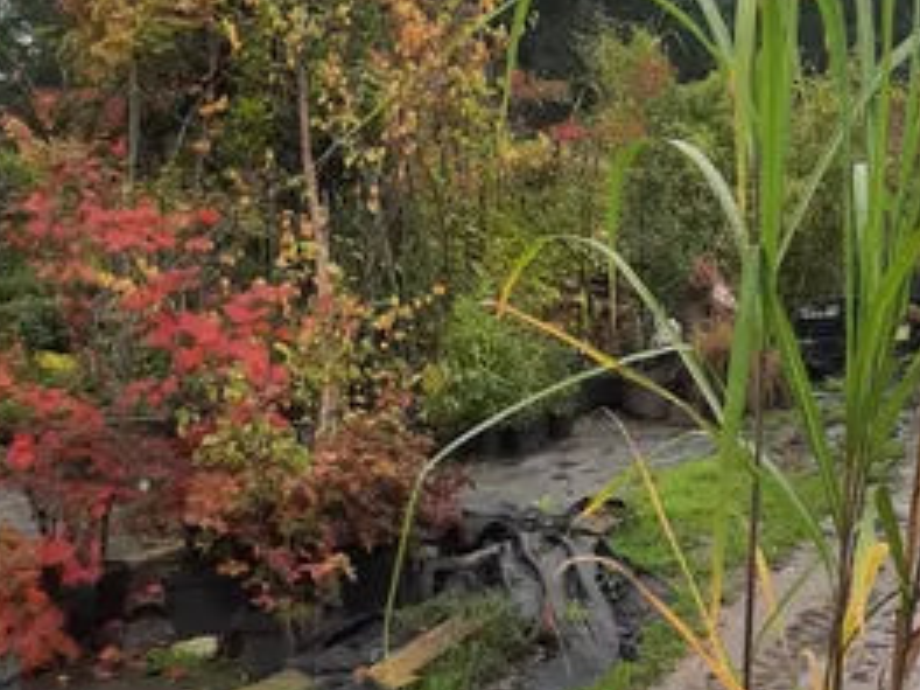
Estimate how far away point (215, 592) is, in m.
5.33
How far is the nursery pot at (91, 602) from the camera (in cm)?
537.5
